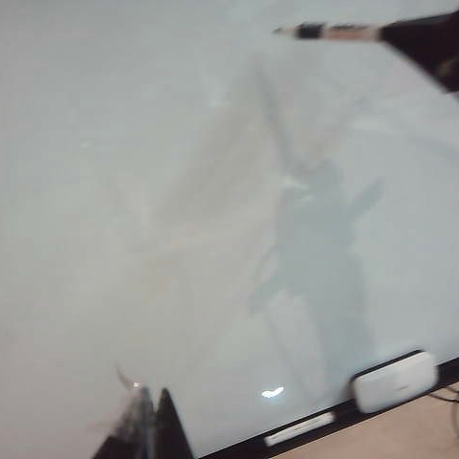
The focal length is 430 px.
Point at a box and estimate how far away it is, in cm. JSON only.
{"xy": [396, 382], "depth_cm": 65.2}
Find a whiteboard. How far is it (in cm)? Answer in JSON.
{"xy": [73, 191], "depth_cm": 50.6}
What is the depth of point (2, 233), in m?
0.51
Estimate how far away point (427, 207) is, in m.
0.60
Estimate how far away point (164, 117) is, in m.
0.50
